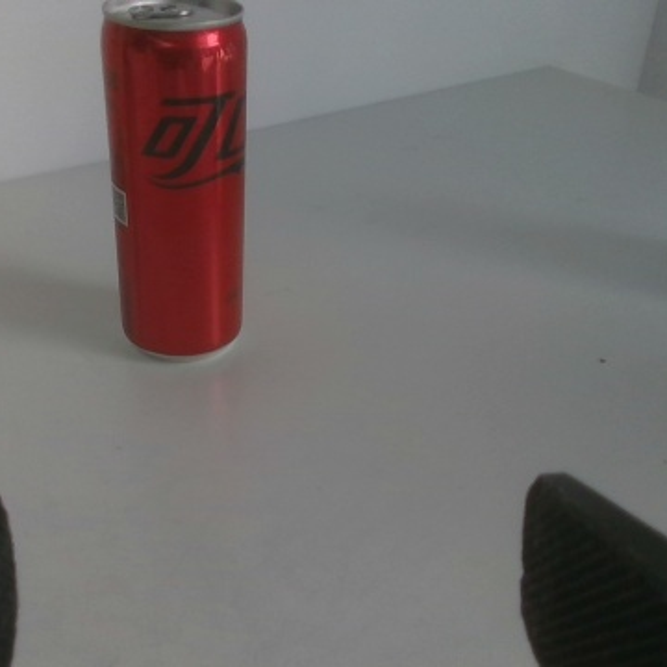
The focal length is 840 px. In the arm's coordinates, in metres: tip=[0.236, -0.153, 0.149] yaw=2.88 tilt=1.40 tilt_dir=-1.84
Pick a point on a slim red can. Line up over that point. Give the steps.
Slim red can: pixel (173, 43)
Where the gripper would land: below the picture
Error right in the picture: about -0.028 m
Error up in the picture: about 0.214 m
Picture right, in the arm's axes = (cos(yaw), sin(yaw)) = (cos(2.88), sin(2.88)) = (-0.966, 0.259)
Picture up, in the arm's axes = (-sin(yaw), cos(yaw)) = (-0.259, -0.966)
Move = error right * picture right + error up * picture up = -0.028 * (-0.966, 0.259) + 0.214 * (-0.259, -0.966) = (-0.028, -0.214) m
Goal = tip + move = (0.236, -0.153) + (-0.028, -0.214) = (0.208, -0.367) m
Length of the move = sqrt((-0.028)^2 + (-0.214)^2) = 0.216 m
Lined up already (within 0.02 m)? 0.216 >= 0.02, so no
